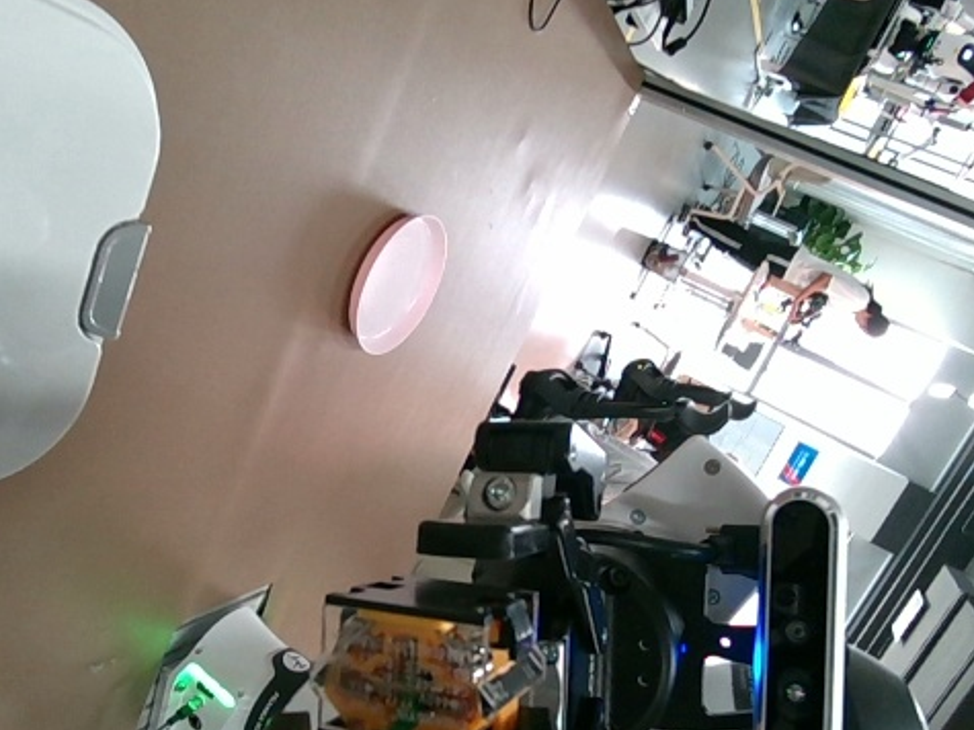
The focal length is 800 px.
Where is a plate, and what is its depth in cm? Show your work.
Position in the image: (400, 273)
Edge pixels: (366, 352), (427, 215)
Size in pixels = √((427 - 366)² + (352 - 215)²) = 150 px
Real size ≈ 18.5 cm
Depth = focal length · real size / size in pixels = 800 · 18.5 / 150 = 98.7 cm
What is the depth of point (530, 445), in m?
0.314
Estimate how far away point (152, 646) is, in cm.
94.4
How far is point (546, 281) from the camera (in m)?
1.537
